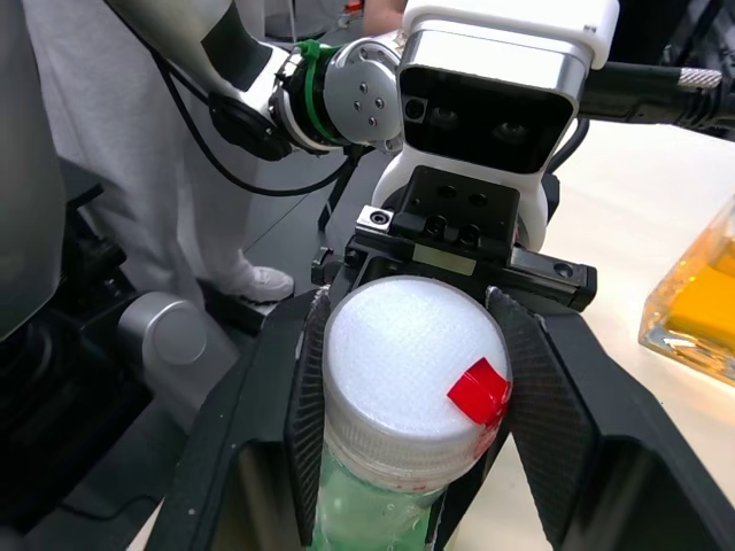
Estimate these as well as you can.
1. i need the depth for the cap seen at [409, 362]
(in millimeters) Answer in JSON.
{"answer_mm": 82}
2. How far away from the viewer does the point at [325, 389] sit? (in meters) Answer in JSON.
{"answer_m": 0.083}
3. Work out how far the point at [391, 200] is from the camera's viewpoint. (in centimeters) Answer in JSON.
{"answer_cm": 15.6}
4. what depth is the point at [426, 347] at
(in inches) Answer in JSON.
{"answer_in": 3.3}
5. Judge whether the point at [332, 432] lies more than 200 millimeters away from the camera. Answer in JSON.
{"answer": false}
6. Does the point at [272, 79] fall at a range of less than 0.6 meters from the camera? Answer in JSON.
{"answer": true}
